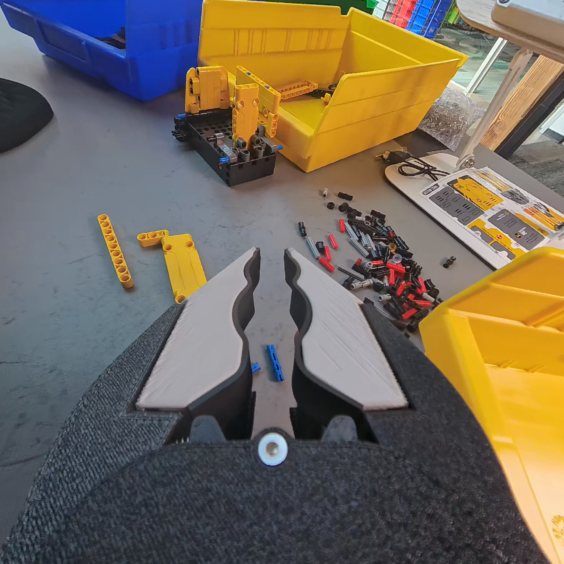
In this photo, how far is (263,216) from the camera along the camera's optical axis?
0.255m

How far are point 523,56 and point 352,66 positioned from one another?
0.285 meters

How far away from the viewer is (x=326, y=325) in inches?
3.40

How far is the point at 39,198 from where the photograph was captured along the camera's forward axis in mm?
215

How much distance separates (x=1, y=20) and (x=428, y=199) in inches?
27.06

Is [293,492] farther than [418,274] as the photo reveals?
No

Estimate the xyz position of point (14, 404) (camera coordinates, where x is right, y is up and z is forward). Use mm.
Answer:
(-139, -63, 136)

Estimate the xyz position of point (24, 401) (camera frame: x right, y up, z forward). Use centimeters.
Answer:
(-13.5, -6.2, 13.8)

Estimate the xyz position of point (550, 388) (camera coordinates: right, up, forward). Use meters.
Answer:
(0.197, -0.078, 0.202)

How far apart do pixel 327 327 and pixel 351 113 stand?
0.269 meters

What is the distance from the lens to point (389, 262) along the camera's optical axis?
9.64 inches

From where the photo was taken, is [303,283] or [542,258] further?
[542,258]

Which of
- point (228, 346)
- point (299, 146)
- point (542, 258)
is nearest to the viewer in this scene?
point (228, 346)

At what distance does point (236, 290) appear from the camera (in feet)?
0.332

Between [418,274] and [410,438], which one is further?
[418,274]

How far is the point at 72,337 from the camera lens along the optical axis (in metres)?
0.160

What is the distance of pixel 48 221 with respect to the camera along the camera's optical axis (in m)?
0.204

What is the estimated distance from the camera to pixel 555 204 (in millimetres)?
386

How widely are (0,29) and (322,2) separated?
20.54 inches

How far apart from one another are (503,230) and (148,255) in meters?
0.362

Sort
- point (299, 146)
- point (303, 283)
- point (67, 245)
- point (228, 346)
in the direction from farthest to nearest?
point (299, 146), point (67, 245), point (303, 283), point (228, 346)

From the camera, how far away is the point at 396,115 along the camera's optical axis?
345mm

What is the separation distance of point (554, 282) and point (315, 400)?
0.488ft
